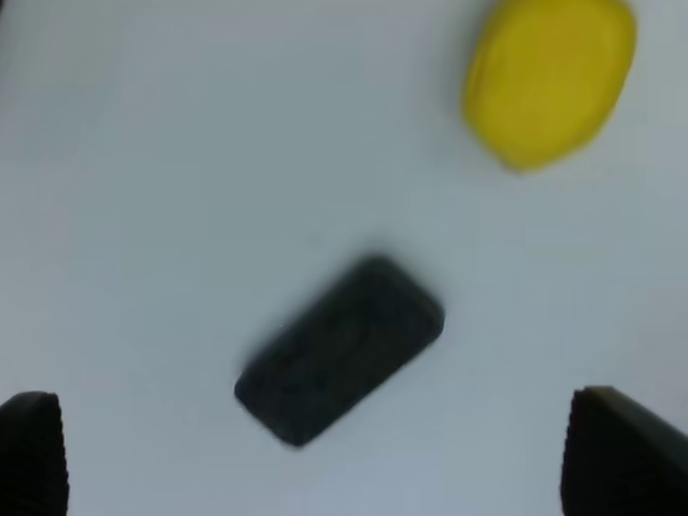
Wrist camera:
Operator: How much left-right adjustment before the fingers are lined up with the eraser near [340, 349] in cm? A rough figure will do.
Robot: Right by 2 centimetres.
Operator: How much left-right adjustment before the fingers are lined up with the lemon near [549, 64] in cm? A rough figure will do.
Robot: Right by 9 centimetres.
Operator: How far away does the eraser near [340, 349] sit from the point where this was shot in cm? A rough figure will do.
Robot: 38 centimetres.
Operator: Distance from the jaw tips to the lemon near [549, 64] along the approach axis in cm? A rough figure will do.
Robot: 19 centimetres.
